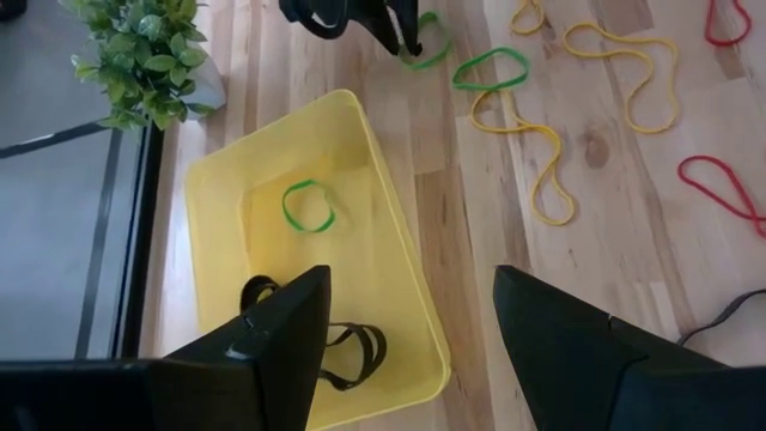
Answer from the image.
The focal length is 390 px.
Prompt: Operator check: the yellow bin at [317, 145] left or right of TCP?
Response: Left.

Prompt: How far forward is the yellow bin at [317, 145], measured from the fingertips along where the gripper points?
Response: Approximately 296 mm.

